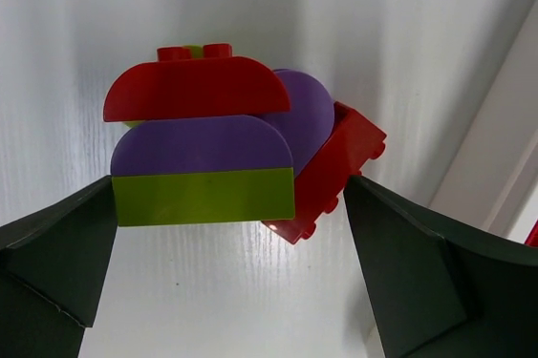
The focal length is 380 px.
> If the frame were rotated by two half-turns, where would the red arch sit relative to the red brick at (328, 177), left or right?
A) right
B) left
B)
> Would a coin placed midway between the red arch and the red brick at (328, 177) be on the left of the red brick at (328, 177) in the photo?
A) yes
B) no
A)
